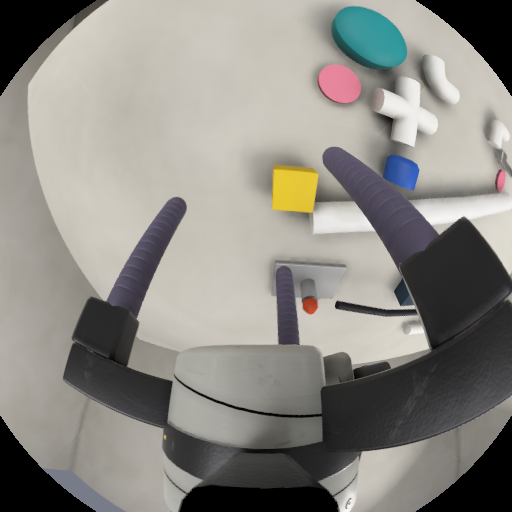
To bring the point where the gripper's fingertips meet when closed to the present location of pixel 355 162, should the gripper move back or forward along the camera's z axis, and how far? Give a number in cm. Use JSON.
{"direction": "back", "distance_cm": 7.1}

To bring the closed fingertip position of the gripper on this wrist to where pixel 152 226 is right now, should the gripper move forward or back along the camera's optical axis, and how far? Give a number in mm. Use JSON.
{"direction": "back", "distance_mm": 43}

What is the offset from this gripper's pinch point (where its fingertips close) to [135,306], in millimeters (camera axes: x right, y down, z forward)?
(-59, 54, -71)

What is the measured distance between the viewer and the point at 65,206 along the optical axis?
0.27 m

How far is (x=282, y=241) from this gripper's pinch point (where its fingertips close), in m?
0.15

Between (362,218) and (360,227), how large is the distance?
0.01 metres

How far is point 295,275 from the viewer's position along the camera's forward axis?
0.32 metres

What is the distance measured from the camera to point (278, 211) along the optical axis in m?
0.25

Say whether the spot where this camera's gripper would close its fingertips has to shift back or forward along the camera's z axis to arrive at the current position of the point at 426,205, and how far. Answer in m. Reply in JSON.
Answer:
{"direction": "forward", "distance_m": 0.037}

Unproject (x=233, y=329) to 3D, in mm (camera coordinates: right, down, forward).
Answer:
(-65, 213, 495)

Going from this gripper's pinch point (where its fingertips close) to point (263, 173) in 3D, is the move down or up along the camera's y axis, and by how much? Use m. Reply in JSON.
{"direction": "up", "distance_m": 0.075}

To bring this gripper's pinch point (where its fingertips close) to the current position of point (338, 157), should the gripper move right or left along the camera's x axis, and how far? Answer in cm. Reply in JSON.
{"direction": "right", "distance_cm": 3.7}

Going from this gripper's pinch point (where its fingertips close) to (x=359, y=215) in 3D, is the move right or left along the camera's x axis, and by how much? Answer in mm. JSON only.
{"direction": "right", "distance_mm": 124}

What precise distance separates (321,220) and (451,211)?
0.765ft

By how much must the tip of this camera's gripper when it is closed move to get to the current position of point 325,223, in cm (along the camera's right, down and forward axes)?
(8.0, -0.8, 7.3)

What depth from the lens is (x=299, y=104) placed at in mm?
156

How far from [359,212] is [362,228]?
0.90 inches

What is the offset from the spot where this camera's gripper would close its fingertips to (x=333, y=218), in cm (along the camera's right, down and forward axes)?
(8.9, -1.4, 6.9)

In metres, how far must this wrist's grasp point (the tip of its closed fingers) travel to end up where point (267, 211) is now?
0.12

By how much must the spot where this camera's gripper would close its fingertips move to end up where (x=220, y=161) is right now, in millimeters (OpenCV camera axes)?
(-52, -92, 76)
